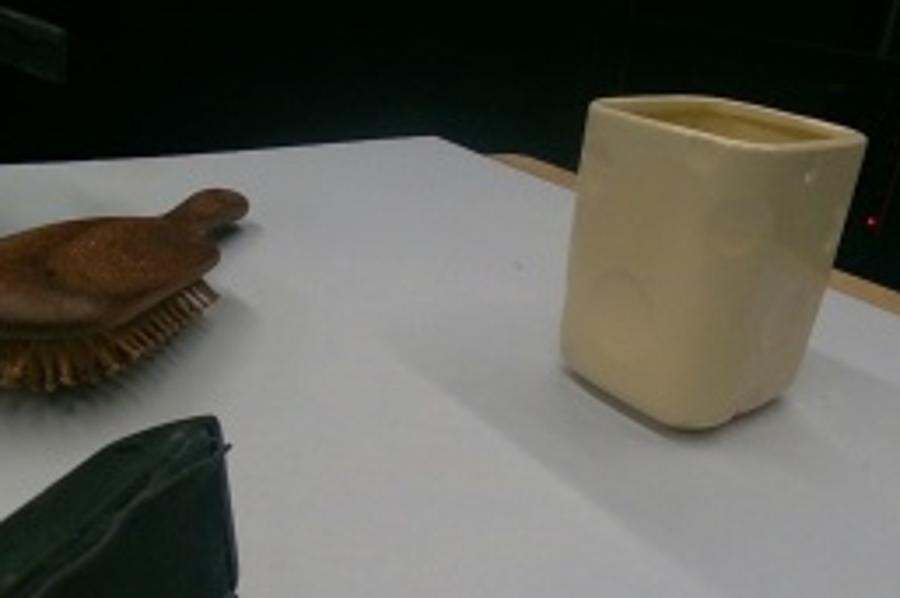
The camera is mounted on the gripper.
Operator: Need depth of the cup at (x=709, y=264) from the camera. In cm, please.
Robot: 25.1 cm
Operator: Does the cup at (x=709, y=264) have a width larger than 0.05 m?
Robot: yes
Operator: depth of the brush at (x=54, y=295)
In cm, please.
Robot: 24.5 cm
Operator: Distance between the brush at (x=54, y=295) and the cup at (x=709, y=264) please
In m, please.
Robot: 0.213 m
